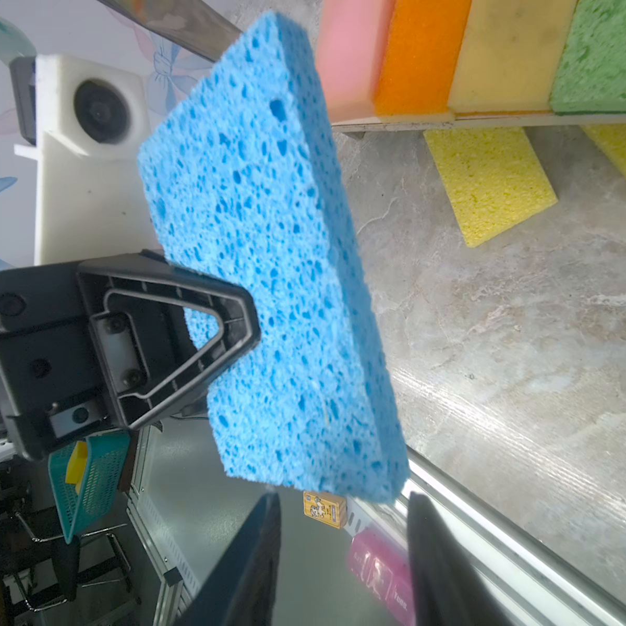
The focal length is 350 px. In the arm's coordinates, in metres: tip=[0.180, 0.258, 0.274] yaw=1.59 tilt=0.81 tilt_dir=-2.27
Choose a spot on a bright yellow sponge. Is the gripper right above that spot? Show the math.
Bright yellow sponge: at (500, 190)
Where the gripper would land: (356, 508)
Offset right in the image: about -0.027 m (measured in the arm's xy plane; from this camera angle, the point appears right of the landing spot)
Offset up in the image: about 0.160 m
Image right, in the arm's axes = (cos(yaw), sin(yaw)) = (cos(1.59), sin(1.59)) = (-0.019, 1.000)
Image up, in the arm's axes = (-sin(yaw), cos(yaw)) = (-1.000, -0.019)
Move = offset right * image right + offset up * image up = -0.027 * (-0.019, 1.000) + 0.160 * (-1.000, -0.019) = (-0.159, -0.030) m
Target = tip + move = (0.180, 0.258) + (-0.159, -0.030) = (0.021, 0.228) m
Distance to move = sqrt((-0.159)^2 + (-0.030)^2) = 0.162 m
Lined up (within 0.02 m)? 0.162 >= 0.02, so no
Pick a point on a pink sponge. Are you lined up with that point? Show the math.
Pink sponge: at (353, 35)
Where the gripper would land: (356, 508)
Offset right in the image: about -0.123 m
Offset up in the image: about 0.283 m
Image right, in the arm's axes = (cos(yaw), sin(yaw)) = (cos(1.59), sin(1.59)) = (-0.019, 1.000)
Image up, in the arm's axes = (-sin(yaw), cos(yaw)) = (-1.000, -0.019)
Move = offset right * image right + offset up * image up = -0.123 * (-0.019, 1.000) + 0.283 * (-1.000, -0.019) = (-0.281, -0.128) m
Target = tip + move = (0.180, 0.258) + (-0.281, -0.128) = (-0.101, 0.130) m
Distance to move = sqrt((-0.281)^2 + (-0.128)^2) = 0.309 m
Lined up (within 0.02 m)? 0.309 >= 0.02, so no
